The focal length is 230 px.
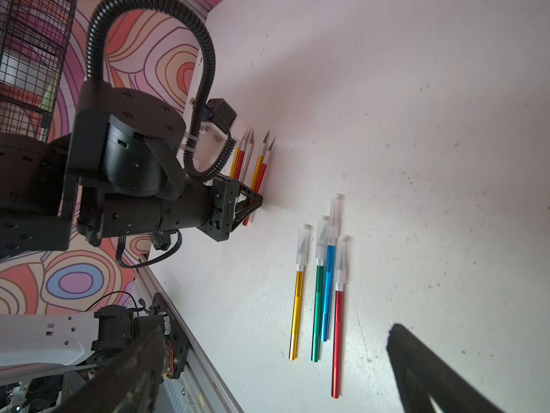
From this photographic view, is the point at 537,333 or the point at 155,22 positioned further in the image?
the point at 155,22

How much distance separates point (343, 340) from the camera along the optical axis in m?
0.234

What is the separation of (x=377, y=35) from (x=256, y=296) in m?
0.344

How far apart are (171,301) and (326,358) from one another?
1.307 ft

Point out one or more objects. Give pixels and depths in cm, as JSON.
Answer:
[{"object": "translucent protective cap", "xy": [303, 246], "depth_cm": 28.6}]

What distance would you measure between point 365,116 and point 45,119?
0.597 m

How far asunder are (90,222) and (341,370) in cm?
27.2

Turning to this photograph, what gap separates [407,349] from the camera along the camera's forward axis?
3.34 inches

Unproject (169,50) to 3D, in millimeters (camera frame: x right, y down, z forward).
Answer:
(-307, -426, 678)

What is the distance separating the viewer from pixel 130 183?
0.190 m

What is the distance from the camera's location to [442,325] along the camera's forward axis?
18.0 centimetres

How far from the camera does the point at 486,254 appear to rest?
0.169 meters

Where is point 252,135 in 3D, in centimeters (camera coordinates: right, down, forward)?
(-4.0, -11.5, 40.2)

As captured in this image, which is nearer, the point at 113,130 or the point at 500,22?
the point at 113,130

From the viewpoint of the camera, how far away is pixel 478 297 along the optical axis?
16.8 cm

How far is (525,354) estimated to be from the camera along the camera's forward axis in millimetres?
148

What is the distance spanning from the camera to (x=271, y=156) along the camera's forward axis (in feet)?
1.186

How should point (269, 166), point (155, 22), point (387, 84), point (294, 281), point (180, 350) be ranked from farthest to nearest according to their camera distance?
point (155, 22) → point (180, 350) → point (269, 166) → point (294, 281) → point (387, 84)
